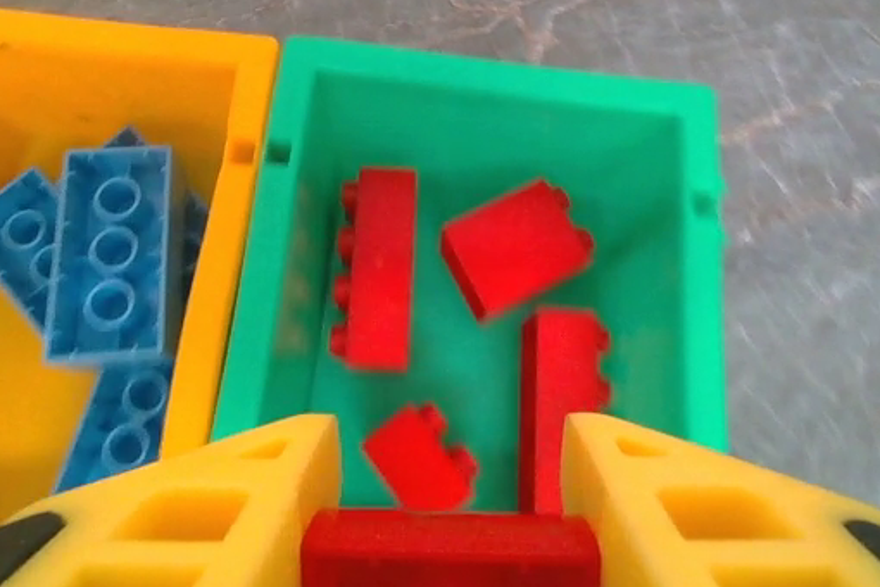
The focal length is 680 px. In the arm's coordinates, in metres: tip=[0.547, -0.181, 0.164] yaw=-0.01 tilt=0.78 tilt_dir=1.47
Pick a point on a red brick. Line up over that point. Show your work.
Red brick: pixel (449, 561)
Spot straight below the gripper: (421, 436)
Offset right in the picture ≈ -0.002 m
Offset up in the picture ≈ -0.011 m
Picture right, in the arm's axes = (cos(yaw), sin(yaw)) = (cos(-0.01), sin(-0.01)) = (1.000, -0.010)
Picture up, in the arm's axes = (-sin(yaw), cos(yaw)) = (0.010, 1.000)
Move = offset right × picture right + offset up × picture up = -0.002 × (1.000, -0.010) + (-0.011) × (0.010, 1.000) = (-0.002, -0.011) m
Target = tip + move = (0.547, -0.181) + (-0.002, -0.011) = (0.545, -0.192) m
Distance to move = √((-0.002)² + (-0.011)²) = 0.011 m
Lined up already (within 0.02 m)? 0.011 < 0.02, so yes
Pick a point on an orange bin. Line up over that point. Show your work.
Orange bin: pixel (71, 42)
Spot straight below the gripper: (421, 436)
Offset right in the picture ≈ -0.098 m
Offset up in the picture ≈ 0.103 m
Picture right, in the arm's axes = (cos(yaw), sin(yaw)) = (cos(-0.01), sin(-0.01)) = (1.000, -0.010)
Picture up, in the arm's axes = (-sin(yaw), cos(yaw)) = (0.010, 1.000)
Move = offset right × picture right + offset up × picture up = -0.098 × (1.000, -0.010) + 0.103 × (0.010, 1.000) = (-0.097, 0.104) m
Target = tip + move = (0.547, -0.181) + (-0.097, 0.104) = (0.450, -0.077) m
Distance to move = √((-0.097)² + 0.104²) = 0.142 m
Lined up already (within 0.02 m)? 0.142 ≥ 0.02, so no
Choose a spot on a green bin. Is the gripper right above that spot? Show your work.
Green bin: pixel (494, 66)
Spot straight below the gripper: (421, 436)
Offset right in the picture ≈ 0.018 m
Offset up in the picture ≈ 0.096 m
Picture right, in the arm's axes = (cos(yaw), sin(yaw)) = (cos(-0.01), sin(-0.01)) = (1.000, -0.010)
Picture up, in the arm's axes = (-sin(yaw), cos(yaw)) = (0.010, 1.000)
Move = offset right × picture right + offset up × picture up = 0.018 × (1.000, -0.010) + 0.096 × (0.010, 1.000) = (0.019, 0.096) m
Target = tip + move = (0.547, -0.181) + (0.019, 0.096) = (0.566, -0.085) m
Distance to move = √(0.019² + 0.096²) = 0.098 m
Lined up (within 0.02 m)? 0.098 ≥ 0.02, so no
